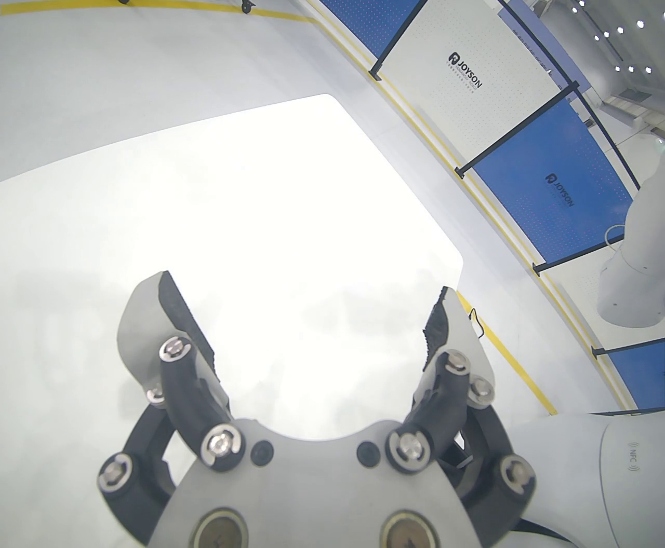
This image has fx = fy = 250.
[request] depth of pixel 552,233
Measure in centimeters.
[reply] 256 centimeters
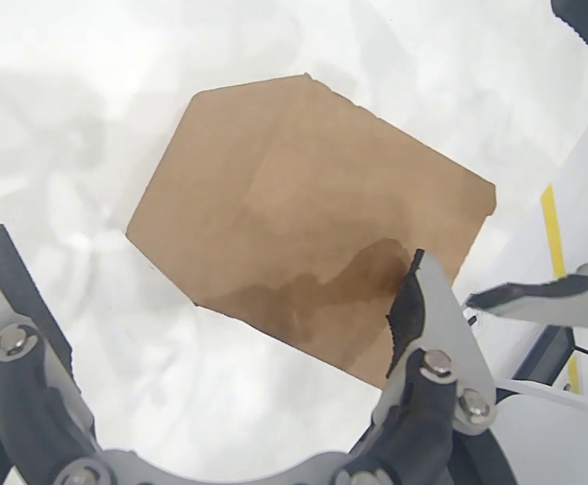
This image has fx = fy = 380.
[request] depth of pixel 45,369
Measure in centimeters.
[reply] 6 centimeters
